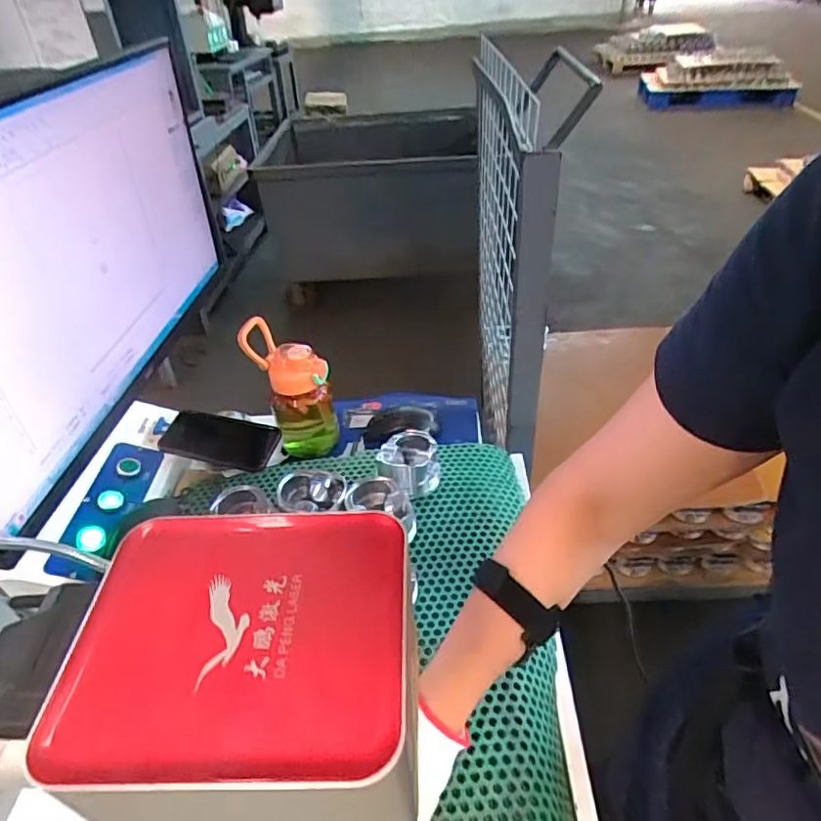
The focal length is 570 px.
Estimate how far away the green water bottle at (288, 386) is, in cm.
80.7
